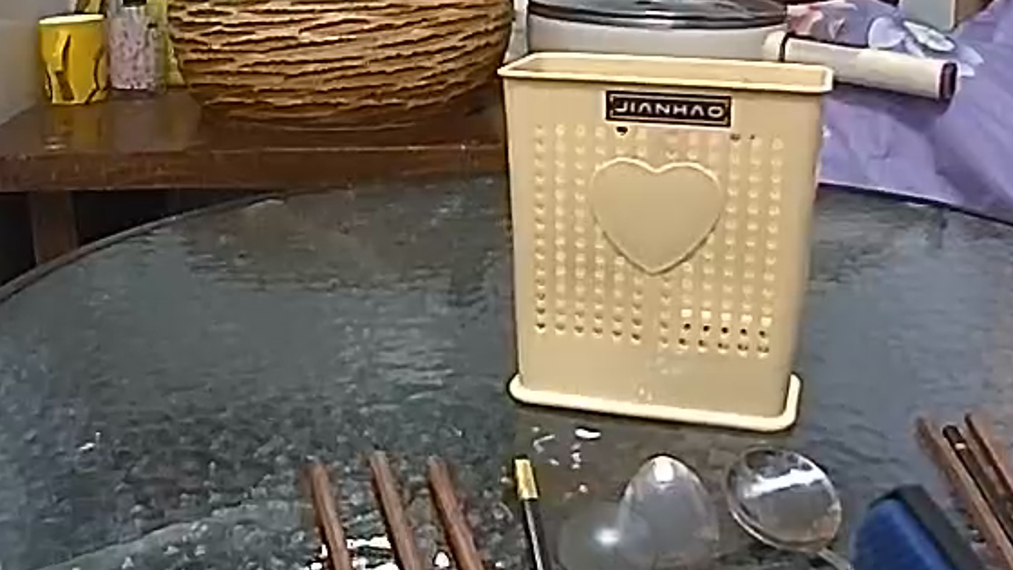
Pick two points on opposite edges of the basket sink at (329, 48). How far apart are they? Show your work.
Real size ≈ 36.5 cm
Edges: (167, 52), (507, 45)
Size in the image = √((507 - 167)² + (52 - 45)²) = 340 px
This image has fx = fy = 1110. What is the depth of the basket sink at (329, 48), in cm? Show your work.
Distance = focal length × real size / size in the image = 1110 × 36.5 / 340 = 119.2 cm
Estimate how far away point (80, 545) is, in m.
0.399
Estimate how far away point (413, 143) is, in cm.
109.0
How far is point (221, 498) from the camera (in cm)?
43.8
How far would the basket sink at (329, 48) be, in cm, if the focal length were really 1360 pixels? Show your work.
Distance = focal length × real size / size in the image = 1360 × 36.5 / 340 = 146.0 cm
